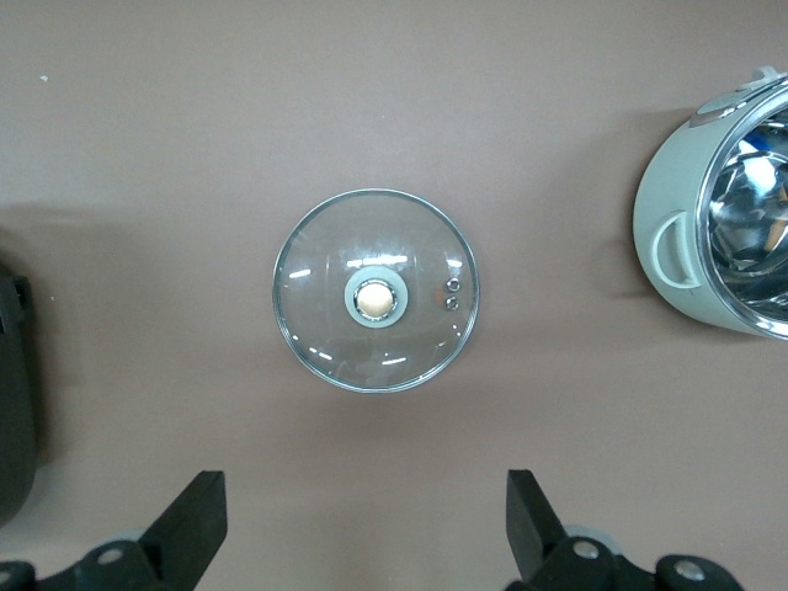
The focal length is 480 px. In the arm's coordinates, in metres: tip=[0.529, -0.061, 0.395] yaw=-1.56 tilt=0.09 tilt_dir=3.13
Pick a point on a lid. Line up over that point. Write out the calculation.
Lid: pixel (376, 280)
Going straight down, the gripper lands at: (388, 300)
Offset right in the picture ≈ -0.015 m
Offset up in the picture ≈ 0.020 m
Picture right, in the arm's axes = (cos(yaw), sin(yaw)) = (cos(-1.56), sin(-1.56)) = (0.011, -1.000)
Picture up, in the arm's axes = (-sin(yaw), cos(yaw)) = (1.000, 0.011)
Move = offset right × picture right + offset up × picture up = -0.015 × (0.011, -1.000) + 0.020 × (1.000, 0.011) = (0.020, 0.015) m
Goal = tip + move = (0.529, -0.061) + (0.020, 0.015) = (0.549, -0.046) m
Length of the move = √(0.020² + 0.015²) = 0.025 m
Lined up to begin with (within 0.02 m)? 0.025 ≥ 0.02, so no
